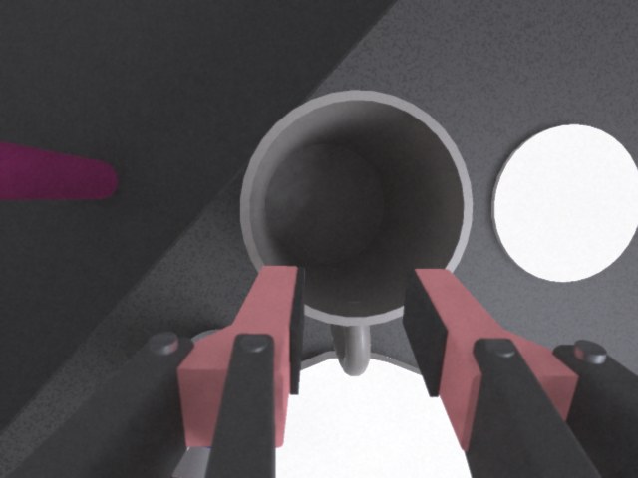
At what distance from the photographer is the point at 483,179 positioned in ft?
0.802

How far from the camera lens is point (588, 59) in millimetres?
242

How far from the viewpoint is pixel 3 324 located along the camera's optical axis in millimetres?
947

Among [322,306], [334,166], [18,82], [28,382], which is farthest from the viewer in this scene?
[28,382]

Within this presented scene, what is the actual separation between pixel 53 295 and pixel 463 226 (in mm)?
1078

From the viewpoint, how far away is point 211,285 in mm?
237

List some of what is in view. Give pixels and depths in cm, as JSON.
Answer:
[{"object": "coaster", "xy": [566, 203], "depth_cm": 24.7}, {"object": "mug", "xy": [356, 208], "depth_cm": 23.5}]

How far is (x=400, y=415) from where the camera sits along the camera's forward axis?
253 mm

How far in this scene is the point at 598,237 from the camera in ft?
0.823

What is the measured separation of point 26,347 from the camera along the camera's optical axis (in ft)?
3.142

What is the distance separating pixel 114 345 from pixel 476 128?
254mm

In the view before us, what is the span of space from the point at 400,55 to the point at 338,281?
14.1 centimetres

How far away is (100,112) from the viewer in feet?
3.006

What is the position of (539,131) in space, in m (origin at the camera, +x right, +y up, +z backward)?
(0.137, 0.066, -0.244)

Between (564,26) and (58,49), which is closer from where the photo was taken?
(564,26)

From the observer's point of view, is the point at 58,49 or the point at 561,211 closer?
the point at 561,211

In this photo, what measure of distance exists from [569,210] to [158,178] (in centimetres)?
89.1

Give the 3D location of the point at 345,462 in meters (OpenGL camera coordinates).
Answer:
(0.017, -0.144, -0.253)
